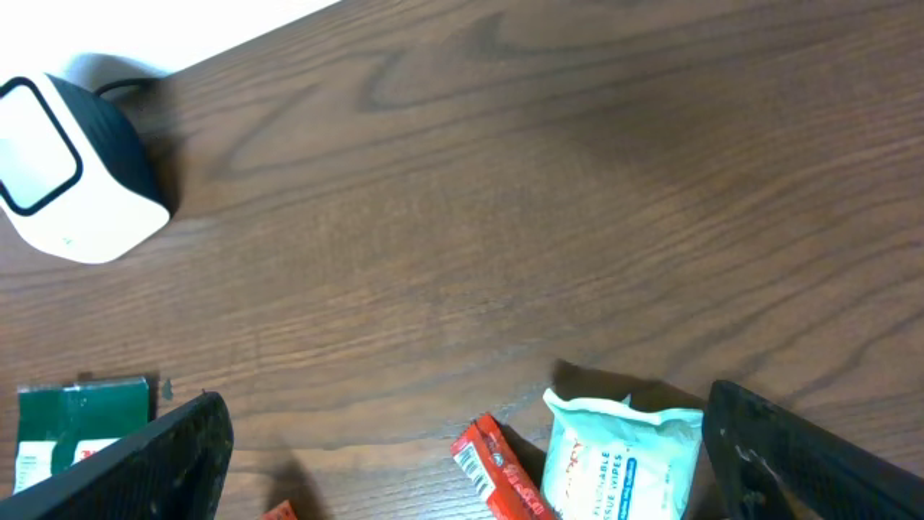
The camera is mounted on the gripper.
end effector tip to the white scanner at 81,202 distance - 0.361 m
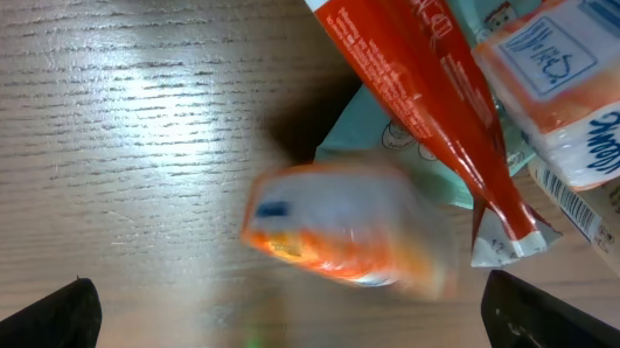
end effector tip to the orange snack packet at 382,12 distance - 0.077 m
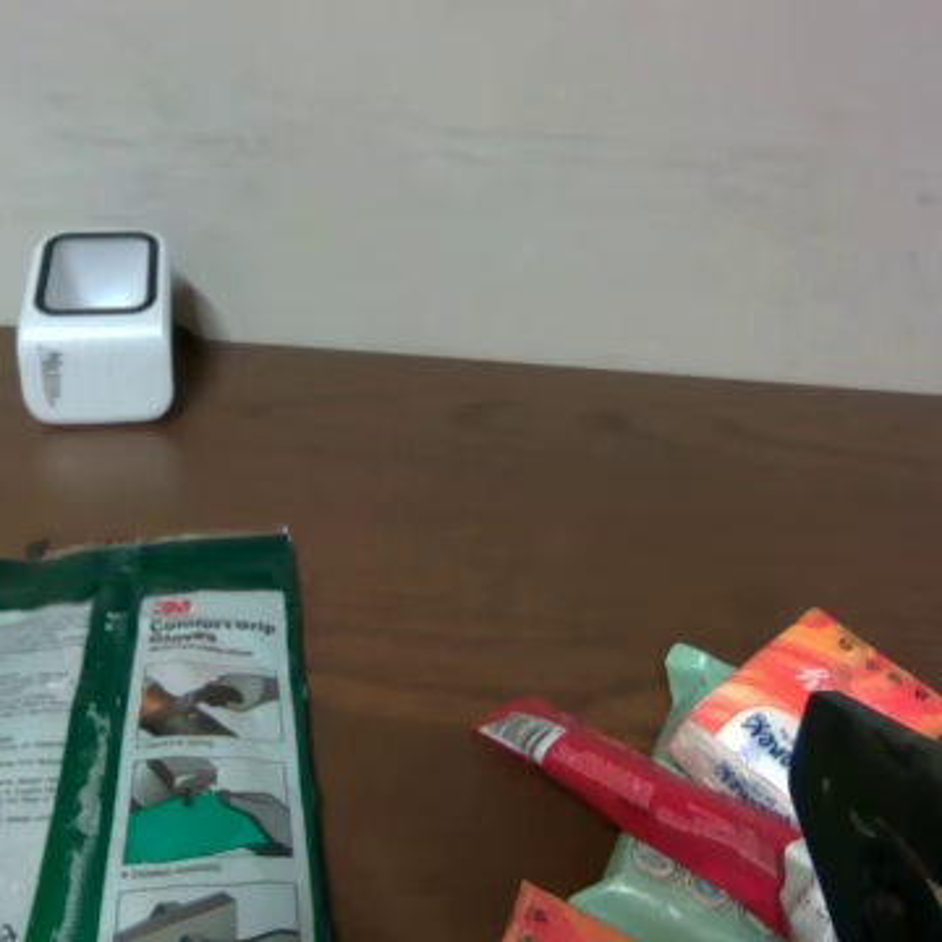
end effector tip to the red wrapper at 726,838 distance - 0.196 m
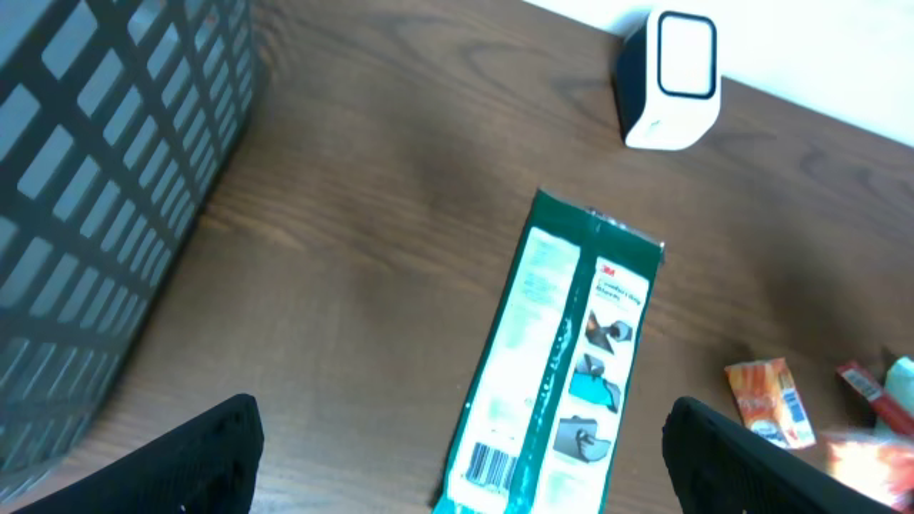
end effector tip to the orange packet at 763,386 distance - 0.424 m
